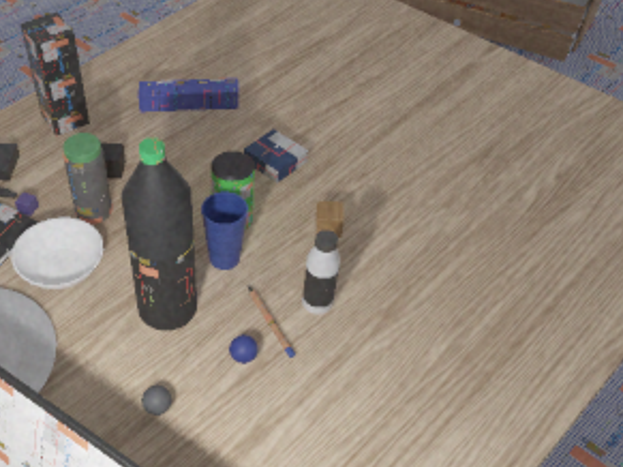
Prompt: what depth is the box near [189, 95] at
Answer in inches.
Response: 55.3 inches

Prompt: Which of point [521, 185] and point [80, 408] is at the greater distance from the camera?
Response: point [521, 185]

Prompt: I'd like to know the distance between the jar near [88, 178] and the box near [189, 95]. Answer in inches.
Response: 13.1 inches

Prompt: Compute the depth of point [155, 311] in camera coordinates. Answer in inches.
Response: 41.7 inches

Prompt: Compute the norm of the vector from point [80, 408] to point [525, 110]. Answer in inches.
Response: 37.9 inches

